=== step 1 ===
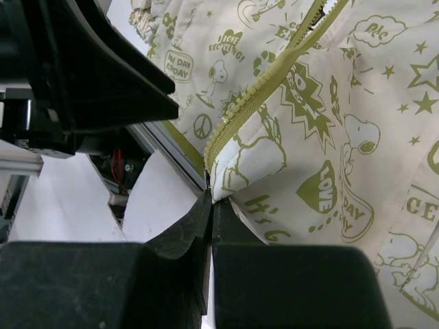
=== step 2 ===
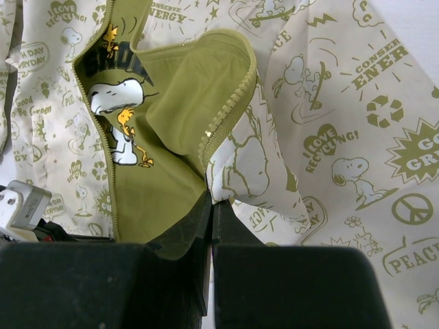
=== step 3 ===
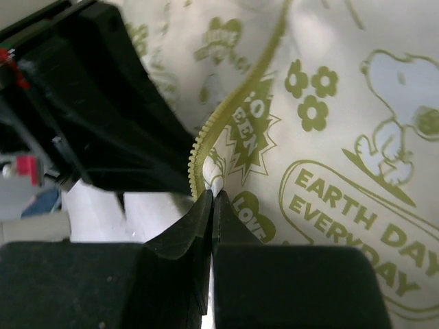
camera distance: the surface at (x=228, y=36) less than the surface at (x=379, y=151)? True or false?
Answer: False.
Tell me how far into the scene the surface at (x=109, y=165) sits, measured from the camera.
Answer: ~171 mm.
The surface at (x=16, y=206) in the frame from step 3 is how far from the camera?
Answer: ~1965 mm.
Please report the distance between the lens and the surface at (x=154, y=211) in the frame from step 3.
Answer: ~298 mm.
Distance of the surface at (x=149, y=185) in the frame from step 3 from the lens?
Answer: ~185 mm.
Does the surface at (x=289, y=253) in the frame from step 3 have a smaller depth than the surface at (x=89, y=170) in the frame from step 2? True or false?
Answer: True.
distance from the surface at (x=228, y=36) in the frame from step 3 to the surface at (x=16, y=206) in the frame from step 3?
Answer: ~2402 mm.
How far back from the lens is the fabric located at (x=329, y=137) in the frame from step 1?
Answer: ~151 mm.
